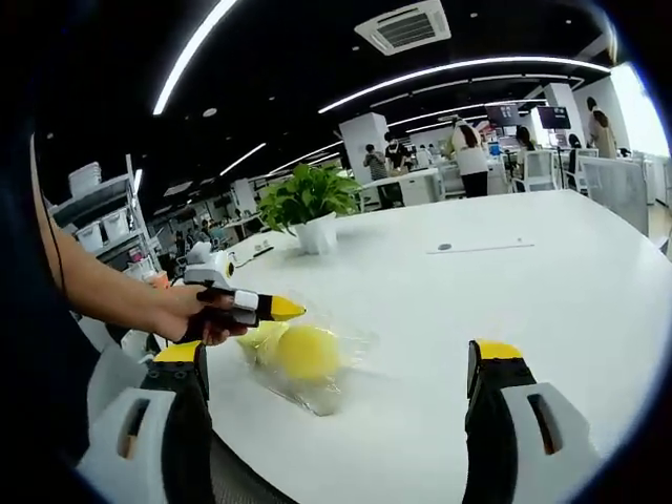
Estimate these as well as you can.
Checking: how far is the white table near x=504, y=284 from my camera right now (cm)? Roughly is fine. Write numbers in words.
Thirty-two centimetres.

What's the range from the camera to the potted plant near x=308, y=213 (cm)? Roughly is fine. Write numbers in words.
Seventy-six centimetres.

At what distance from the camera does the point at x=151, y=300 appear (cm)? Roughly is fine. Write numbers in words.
Twenty centimetres.

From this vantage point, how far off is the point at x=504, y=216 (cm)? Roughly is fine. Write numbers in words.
Fifty-eight centimetres.

